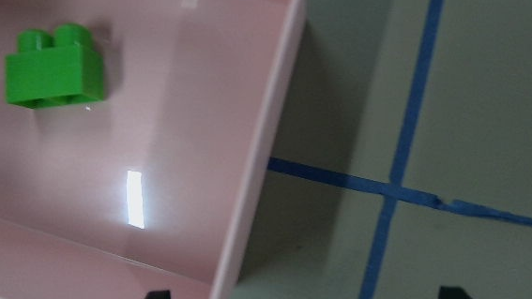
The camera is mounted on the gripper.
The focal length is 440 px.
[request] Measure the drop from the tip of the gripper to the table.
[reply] Around 16.3 cm.
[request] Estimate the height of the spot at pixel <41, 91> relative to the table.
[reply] Around 3.7 cm.
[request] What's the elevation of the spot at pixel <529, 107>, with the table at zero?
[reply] Around 0.0 cm.
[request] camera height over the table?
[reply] Around 32.5 cm.
